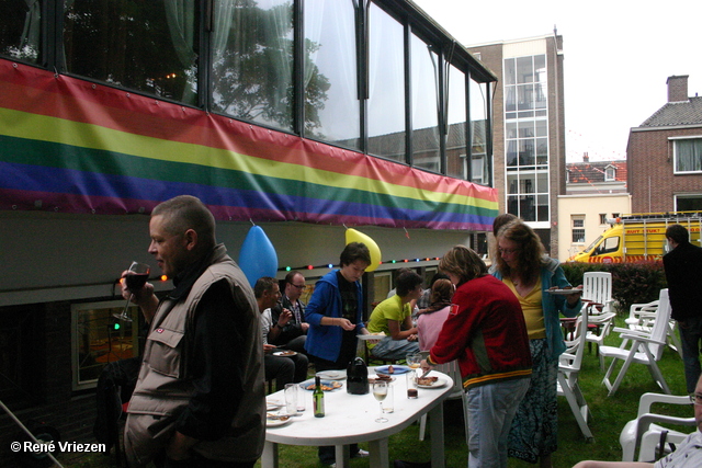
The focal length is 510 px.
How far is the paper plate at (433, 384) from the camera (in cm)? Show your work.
Endpoints: (417, 383), (447, 384)
Actual size ≈ 22.1 cm
Size in the image = √((447 - 417)² + (384 - 383)²) = 30 px
Distance = focal length × actual size / size in the image = 510 × 22.1 / 30 = 375.7 cm
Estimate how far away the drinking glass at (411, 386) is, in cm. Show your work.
Endpoints: (411, 370), (413, 398)
Actual size ≈ 21.3 cm
Size in the image = √((413 - 411)² + (398 - 370)²) = 28 px
Distance = focal length × actual size / size in the image = 510 × 21.3 / 28 = 388.0 cm
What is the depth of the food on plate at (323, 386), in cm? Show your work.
Endpoints: (304, 388), (342, 384)
Actual size ≈ 28.4 cm
Size in the image = √((342 - 304)² + (388 - 384)²) = 38 px
Distance = focal length × actual size / size in the image = 510 × 28.4 / 38 = 381.2 cm
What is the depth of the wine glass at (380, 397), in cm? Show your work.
Endpoints: (380, 380), (379, 423)
Actual size ≈ 27.3 cm
Size in the image = √((380 - 379)² + (423 - 380)²) = 43 px
Distance = focal length × actual size / size in the image = 510 × 27.3 / 43 = 323.8 cm
